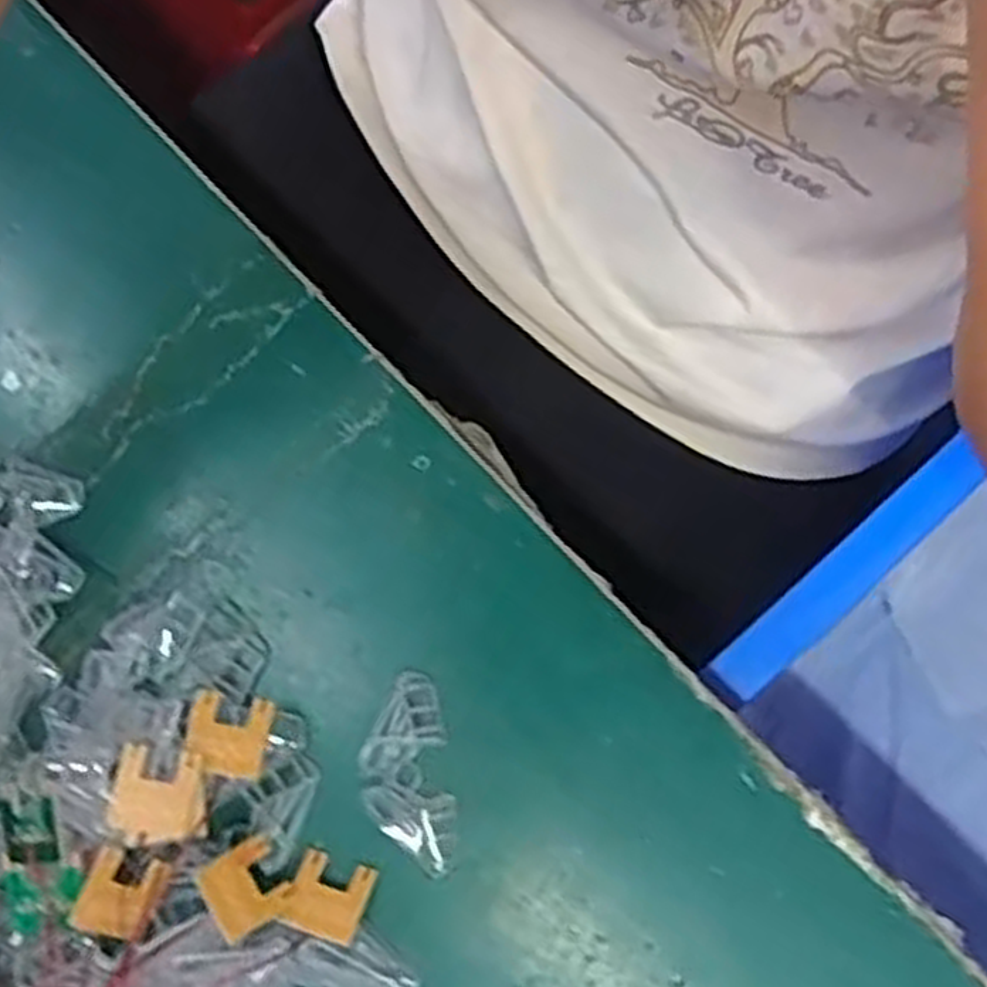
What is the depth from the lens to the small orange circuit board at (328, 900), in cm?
35.9
